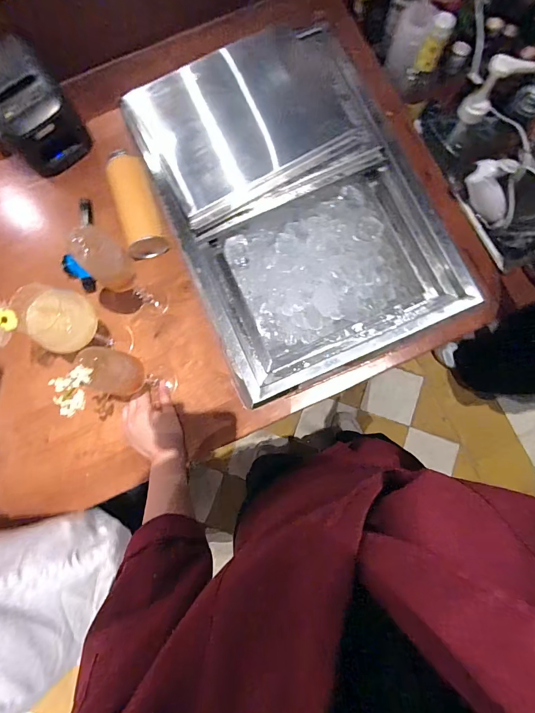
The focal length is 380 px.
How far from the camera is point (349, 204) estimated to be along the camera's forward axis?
0.75 m

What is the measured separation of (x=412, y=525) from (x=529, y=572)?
2.75 inches

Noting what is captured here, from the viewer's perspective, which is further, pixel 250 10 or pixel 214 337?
pixel 250 10

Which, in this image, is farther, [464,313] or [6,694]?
[464,313]

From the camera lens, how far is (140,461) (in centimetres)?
63.1

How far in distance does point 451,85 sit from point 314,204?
47.0 centimetres

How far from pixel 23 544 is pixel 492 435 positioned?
1454 millimetres

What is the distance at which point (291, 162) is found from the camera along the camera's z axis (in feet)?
2.27

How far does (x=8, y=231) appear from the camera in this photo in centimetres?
70.0

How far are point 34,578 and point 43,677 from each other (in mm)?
140

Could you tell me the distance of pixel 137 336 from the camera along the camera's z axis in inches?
26.03

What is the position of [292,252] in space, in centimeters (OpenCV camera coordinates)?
(5.1, -20.9, 75.8)

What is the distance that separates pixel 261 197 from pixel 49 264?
0.41 meters

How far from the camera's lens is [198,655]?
0.784 ft

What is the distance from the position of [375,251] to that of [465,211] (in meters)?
0.17

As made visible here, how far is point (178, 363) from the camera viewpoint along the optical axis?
649mm

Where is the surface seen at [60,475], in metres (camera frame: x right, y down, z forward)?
(-0.344, 0.198, 0.625)

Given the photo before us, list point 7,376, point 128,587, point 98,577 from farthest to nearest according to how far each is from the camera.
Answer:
point 7,376, point 98,577, point 128,587

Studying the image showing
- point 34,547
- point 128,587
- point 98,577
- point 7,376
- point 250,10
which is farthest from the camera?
point 250,10

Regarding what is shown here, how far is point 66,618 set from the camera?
52.8 cm

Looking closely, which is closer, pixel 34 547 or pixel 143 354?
pixel 34 547

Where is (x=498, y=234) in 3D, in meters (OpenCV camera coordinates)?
(0.457, -0.242, 0.743)

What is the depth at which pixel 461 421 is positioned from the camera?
1448 millimetres
